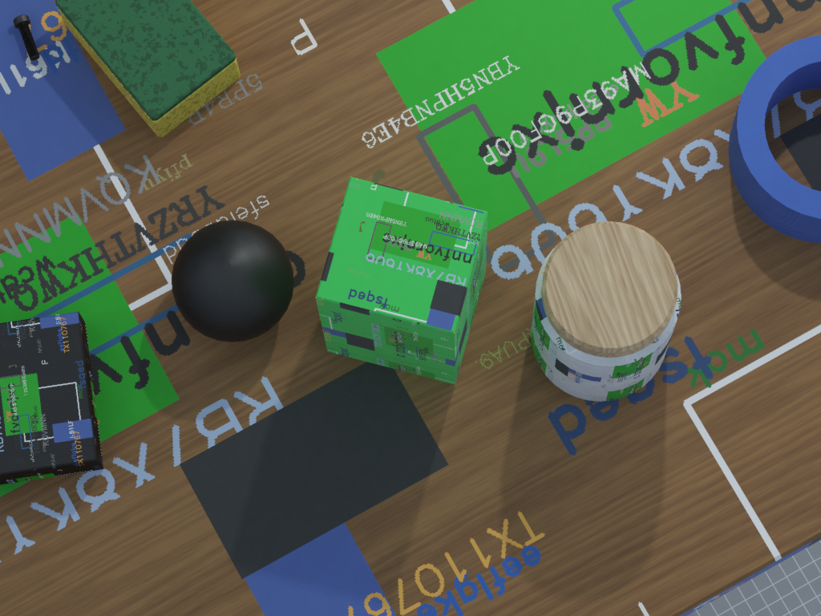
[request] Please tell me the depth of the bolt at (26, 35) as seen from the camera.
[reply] About 4.9 feet.
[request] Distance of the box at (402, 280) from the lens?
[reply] 4.4 feet, roughly.
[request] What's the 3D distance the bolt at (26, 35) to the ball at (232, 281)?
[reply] Best guess: 0.7 feet.
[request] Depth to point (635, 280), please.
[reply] Maybe 4.4 feet.
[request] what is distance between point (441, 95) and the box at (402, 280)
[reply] roughly 0.6 feet
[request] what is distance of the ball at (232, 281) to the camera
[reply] I'd estimate 4.6 feet.
